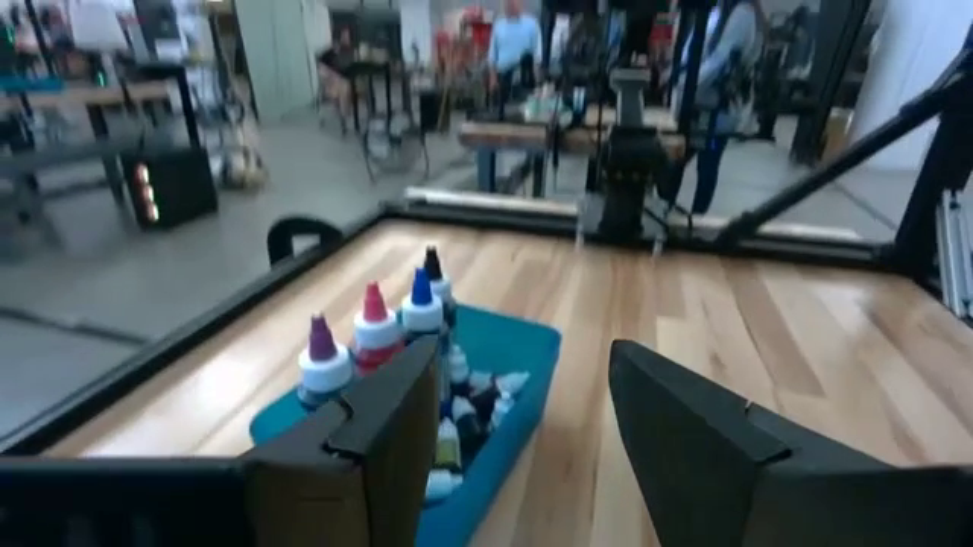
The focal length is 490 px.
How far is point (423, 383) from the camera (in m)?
0.084
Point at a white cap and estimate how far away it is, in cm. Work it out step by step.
Location: (326, 374)
Opposite edges: (302, 370), (352, 366)
Apparent size = sqrt((352 - 302)**2 + (370 - 366)**2) = 50 px
Real size ~ 2.6 cm
Depth = focal length * real size / apparent size = 490 * 2.6 / 50 = 25.5 cm
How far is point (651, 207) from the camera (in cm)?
70.7
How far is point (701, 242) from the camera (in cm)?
67.6
